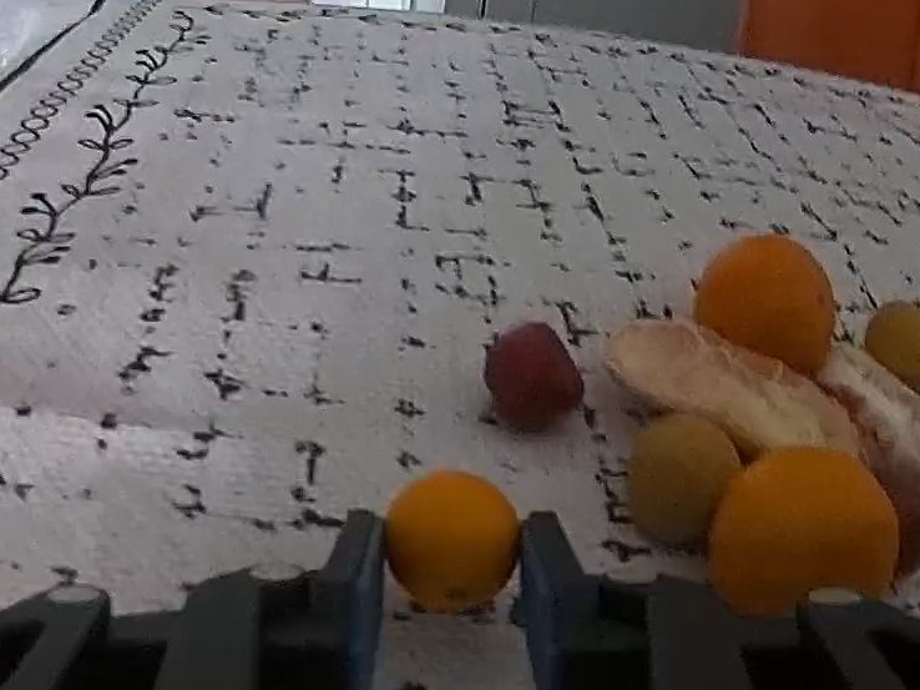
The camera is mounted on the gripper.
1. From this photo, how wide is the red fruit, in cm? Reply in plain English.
Width-wise, the red fruit comes in at 2.0 centimeters.
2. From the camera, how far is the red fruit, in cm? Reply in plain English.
The camera is separated from the red fruit by 21.3 centimeters.
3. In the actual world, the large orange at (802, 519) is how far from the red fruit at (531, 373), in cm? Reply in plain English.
Measured point to point, the large orange at (802, 519) and the red fruit at (531, 373) are 7.4 centimeters apart.
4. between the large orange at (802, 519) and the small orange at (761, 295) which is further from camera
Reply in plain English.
Of the large orange at (802, 519) and the small orange at (761, 295), the more remote from the camera is the small orange.
